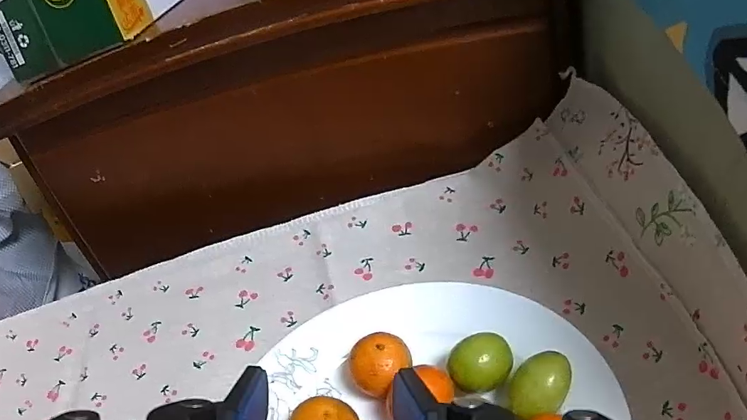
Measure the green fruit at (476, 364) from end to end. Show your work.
Actual span ≈ 3.1 cm
Edges: (453, 379), (508, 346)
Span in pixels = sqrt((508 - 453)^2 + (379 - 346)^2) = 64 px
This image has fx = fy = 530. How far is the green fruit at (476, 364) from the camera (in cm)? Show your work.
Distance from the camera = focal length * actual span / span in pixels = 530 * 3.1 / 64 = 25.7 cm
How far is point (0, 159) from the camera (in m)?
0.57
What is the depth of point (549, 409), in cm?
21.5
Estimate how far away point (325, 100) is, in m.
0.36
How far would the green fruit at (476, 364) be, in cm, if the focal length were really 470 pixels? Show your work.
Distance from the camera = focal length * actual span / span in pixels = 470 * 3.1 / 64 = 22.8 cm
